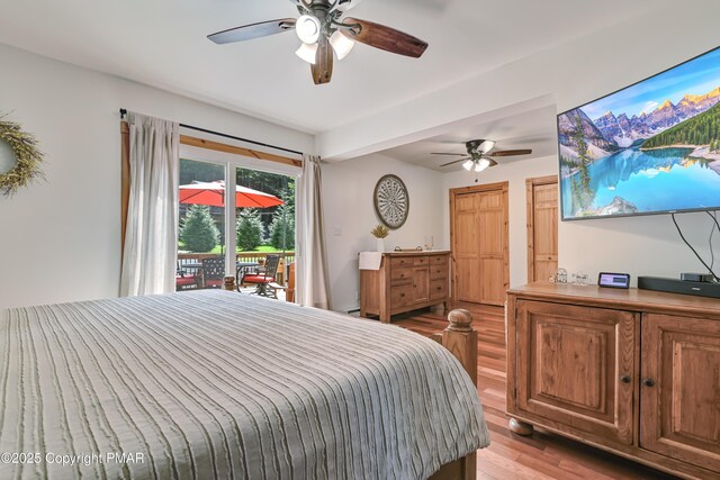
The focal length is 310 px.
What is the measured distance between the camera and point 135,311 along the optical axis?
1450 mm

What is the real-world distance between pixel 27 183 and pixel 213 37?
175 centimetres

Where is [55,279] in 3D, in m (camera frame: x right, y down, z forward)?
(-2.23, 0.29, 2.29)

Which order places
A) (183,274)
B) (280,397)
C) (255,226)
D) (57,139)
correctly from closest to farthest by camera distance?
(280,397) < (57,139) < (183,274) < (255,226)

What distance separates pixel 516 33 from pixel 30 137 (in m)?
3.40

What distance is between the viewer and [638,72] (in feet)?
5.90

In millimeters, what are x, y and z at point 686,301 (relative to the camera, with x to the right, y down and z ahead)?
(1428, 270, 1365)

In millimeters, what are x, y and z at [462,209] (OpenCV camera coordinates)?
(1823, -538, 5535)

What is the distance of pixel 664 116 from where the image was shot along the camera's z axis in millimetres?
1514

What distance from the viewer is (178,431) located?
0.52 metres

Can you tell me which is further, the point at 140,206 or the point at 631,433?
the point at 140,206

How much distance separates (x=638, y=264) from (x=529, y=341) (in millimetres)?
802

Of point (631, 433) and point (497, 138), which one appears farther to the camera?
point (497, 138)

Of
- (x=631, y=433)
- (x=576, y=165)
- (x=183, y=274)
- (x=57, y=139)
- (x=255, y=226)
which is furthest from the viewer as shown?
(x=255, y=226)

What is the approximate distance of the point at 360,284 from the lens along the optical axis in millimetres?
4418

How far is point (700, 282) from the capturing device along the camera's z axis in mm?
1479

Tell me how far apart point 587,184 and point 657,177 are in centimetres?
32

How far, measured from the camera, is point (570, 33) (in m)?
2.03

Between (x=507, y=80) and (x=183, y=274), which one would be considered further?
(x=183, y=274)

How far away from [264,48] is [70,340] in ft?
6.75

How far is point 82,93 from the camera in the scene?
7.93 ft

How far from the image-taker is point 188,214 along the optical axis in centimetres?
304

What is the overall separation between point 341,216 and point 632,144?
3.12 m
